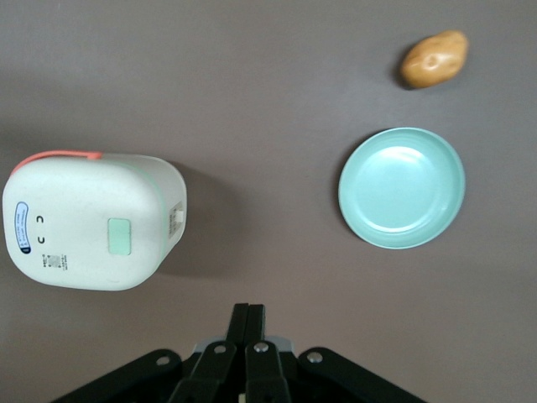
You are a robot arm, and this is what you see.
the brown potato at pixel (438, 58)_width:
7 centimetres
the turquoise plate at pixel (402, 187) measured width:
20 centimetres
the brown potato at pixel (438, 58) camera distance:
44 centimetres
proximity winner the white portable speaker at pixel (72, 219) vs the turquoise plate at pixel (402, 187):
the white portable speaker
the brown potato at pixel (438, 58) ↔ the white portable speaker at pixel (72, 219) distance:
52 centimetres
